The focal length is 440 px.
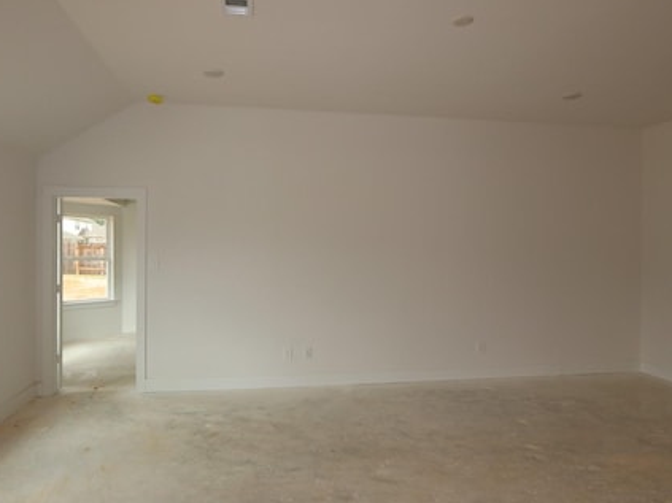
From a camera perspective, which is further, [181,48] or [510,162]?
[510,162]

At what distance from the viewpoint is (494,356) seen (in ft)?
15.8

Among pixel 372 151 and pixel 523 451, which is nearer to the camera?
pixel 523 451

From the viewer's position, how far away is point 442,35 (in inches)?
108

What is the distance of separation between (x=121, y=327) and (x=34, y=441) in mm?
4245

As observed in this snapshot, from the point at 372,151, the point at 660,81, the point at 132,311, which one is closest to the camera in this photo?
the point at 660,81

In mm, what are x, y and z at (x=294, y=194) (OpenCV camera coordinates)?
(-415, -573, 4396)

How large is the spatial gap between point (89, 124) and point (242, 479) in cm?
330

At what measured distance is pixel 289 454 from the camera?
3000 millimetres

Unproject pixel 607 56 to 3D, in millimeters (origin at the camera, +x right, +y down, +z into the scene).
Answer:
(1886, -1361, 3069)

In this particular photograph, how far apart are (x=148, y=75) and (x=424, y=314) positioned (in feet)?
11.1

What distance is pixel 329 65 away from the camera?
3233 mm

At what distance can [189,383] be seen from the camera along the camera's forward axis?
13.9 feet

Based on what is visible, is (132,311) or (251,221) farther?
(132,311)

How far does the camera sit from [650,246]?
195 inches

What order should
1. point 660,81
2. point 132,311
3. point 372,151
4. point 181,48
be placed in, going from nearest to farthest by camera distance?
point 181,48 → point 660,81 → point 372,151 → point 132,311

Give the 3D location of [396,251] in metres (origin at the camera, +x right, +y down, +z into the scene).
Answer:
(0.62, 0.00, 4.59)

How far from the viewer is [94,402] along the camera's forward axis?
3.94m

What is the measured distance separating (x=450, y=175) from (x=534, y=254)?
1.29 m

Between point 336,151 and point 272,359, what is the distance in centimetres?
217

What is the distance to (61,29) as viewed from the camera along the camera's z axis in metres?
2.55

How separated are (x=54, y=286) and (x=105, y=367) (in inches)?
56.5

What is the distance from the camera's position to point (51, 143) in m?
3.91
